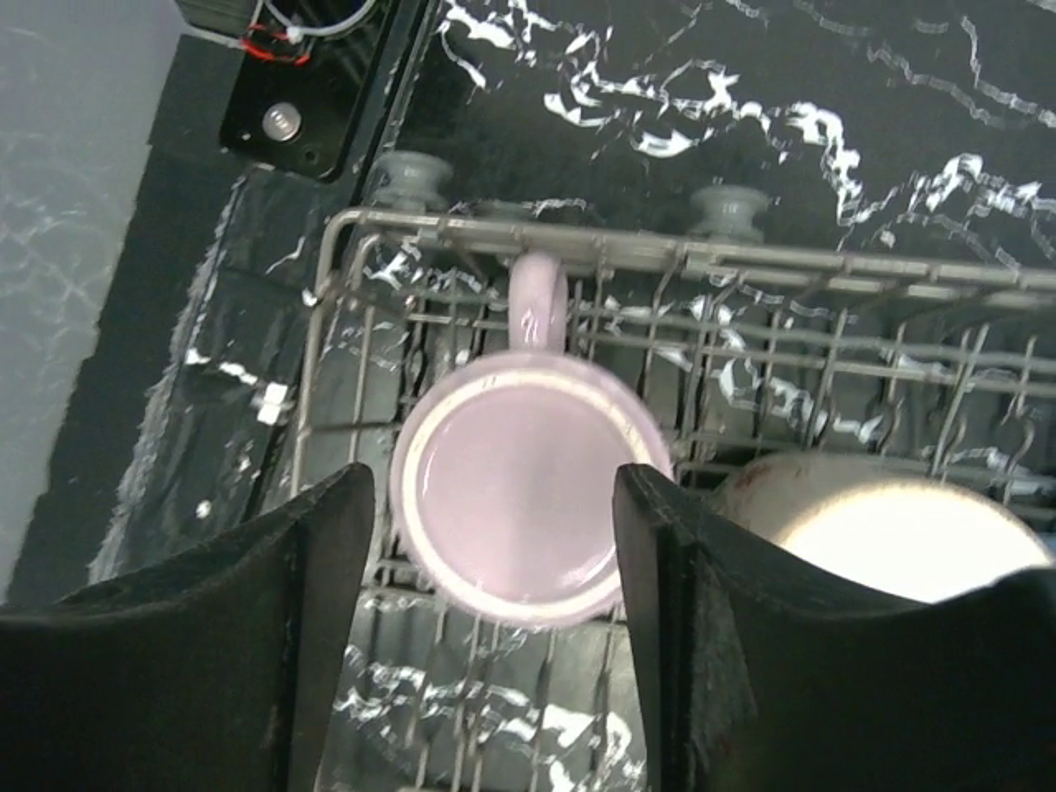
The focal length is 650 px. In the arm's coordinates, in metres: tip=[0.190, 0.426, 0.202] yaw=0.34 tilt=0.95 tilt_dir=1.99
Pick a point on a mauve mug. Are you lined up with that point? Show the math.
Mauve mug: pixel (512, 449)
Where the gripper would land, going straight down: (523, 465)
Offset right in the picture: about -0.005 m
Offset up in the picture: about 0.005 m
Picture right, in the arm's axes = (cos(yaw), sin(yaw)) = (cos(0.34), sin(0.34)) = (0.943, 0.333)
Picture up, in the arm's axes = (-sin(yaw), cos(yaw)) = (-0.333, 0.943)
Move = offset right * picture right + offset up * picture up = -0.005 * (0.943, 0.333) + 0.005 * (-0.333, 0.943) = (-0.006, 0.003) m
Goal = tip + move = (0.190, 0.426) + (-0.006, 0.003) = (0.184, 0.429) m
Length of the move = sqrt((-0.006)^2 + 0.003^2) = 0.007 m
Lined up (within 0.02 m)? 0.007 < 0.02, so yes
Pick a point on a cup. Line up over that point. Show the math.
Cup: pixel (914, 537)
Where the gripper would land, going straight down: (523, 465)
Offset right in the picture: about 0.119 m
Offset up in the picture: about -0.021 m
Picture right, in the arm's axes = (cos(yaw), sin(yaw)) = (cos(0.34), sin(0.34)) = (0.943, 0.333)
Picture up, in the arm's axes = (-sin(yaw), cos(yaw)) = (-0.333, 0.943)
Move = offset right * picture right + offset up * picture up = 0.119 * (0.943, 0.333) + (-0.021) * (-0.333, 0.943) = (0.119, 0.020) m
Goal = tip + move = (0.190, 0.426) + (0.119, 0.020) = (0.309, 0.446) m
Length of the move = sqrt(0.119^2 + 0.020^2) = 0.121 m
Lined up to begin with (within 0.02 m)? 0.121 >= 0.02, so no
